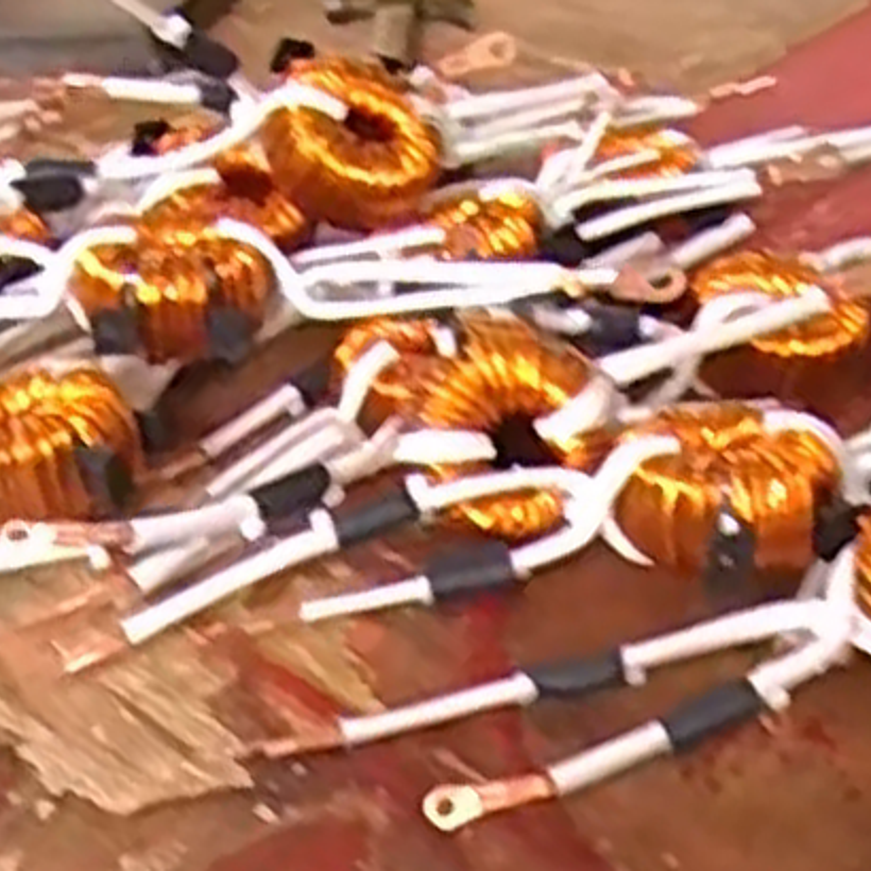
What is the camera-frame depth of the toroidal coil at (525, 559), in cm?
54.9
